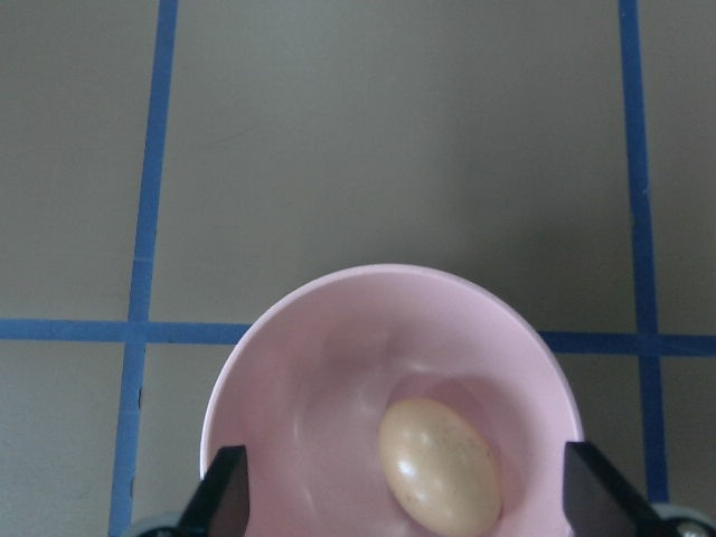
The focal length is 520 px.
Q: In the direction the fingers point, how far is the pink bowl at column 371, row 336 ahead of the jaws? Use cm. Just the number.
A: 6.8
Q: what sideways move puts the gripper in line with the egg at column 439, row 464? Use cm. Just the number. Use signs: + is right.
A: 1.8
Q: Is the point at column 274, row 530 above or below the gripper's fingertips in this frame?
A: below
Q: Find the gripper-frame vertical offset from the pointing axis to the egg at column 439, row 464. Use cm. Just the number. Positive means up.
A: -2.3
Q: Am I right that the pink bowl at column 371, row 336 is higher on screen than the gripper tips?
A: yes
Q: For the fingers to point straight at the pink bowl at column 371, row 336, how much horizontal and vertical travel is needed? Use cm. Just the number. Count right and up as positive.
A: [-0.8, 2.2]
